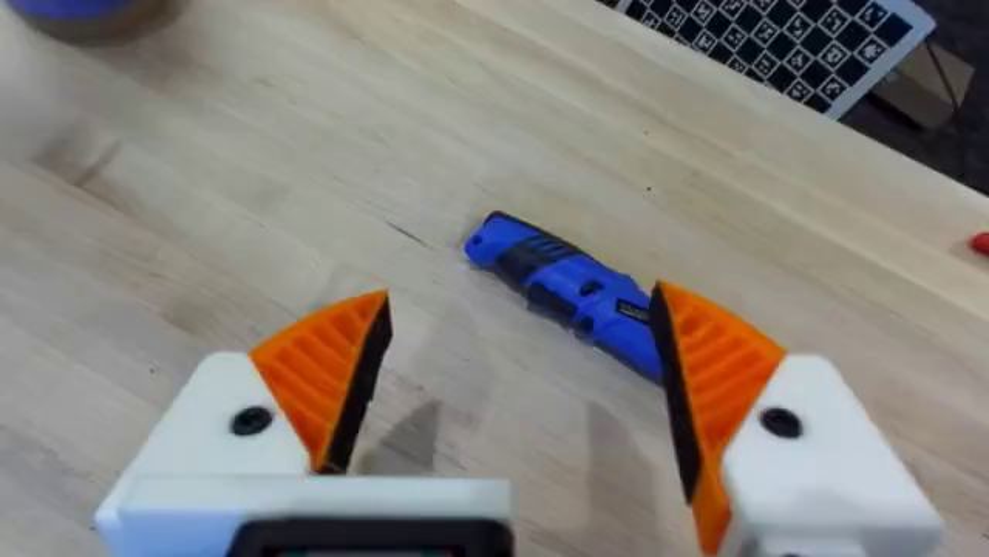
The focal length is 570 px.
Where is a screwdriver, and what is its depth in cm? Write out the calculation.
Location: (572, 290)
Opposite edges: (558, 321), (595, 261)
Apparent size = sqrt((595 - 558)^2 + (321 - 261)^2) = 70 px
Physical size: about 5.0 cm
Distance from the camera = focal length * physical size / apparent size = 570 * 5.0 / 70 = 40.7 cm
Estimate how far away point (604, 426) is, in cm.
38.3
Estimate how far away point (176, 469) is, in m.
0.131
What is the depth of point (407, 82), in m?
0.478
